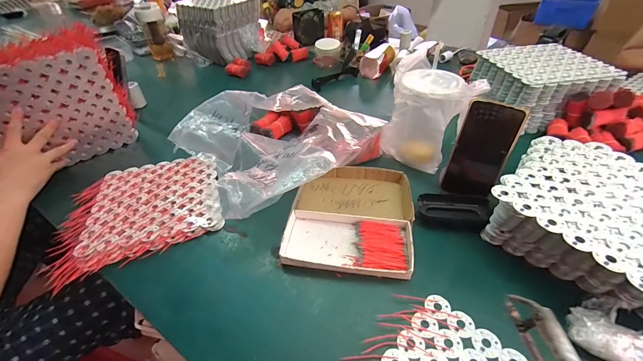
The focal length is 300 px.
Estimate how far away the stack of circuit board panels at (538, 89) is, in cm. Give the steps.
Edges: (471, 81), (625, 71)
Real size ≈ 37.4 cm
Apparent size = √((625 - 471)² + (81 - 71)²) = 154 px
Depth = focal length × real size / apparent size = 300 × 37.4 / 154 = 72.9 cm
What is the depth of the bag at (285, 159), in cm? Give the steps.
Edges: (220, 201), (386, 121)
Real size ≈ 36.7 cm
Apparent size = √((386 - 220)² + (201 - 121)²) = 184 px
Depth = focal length × real size / apparent size = 300 × 36.7 / 184 = 59.8 cm
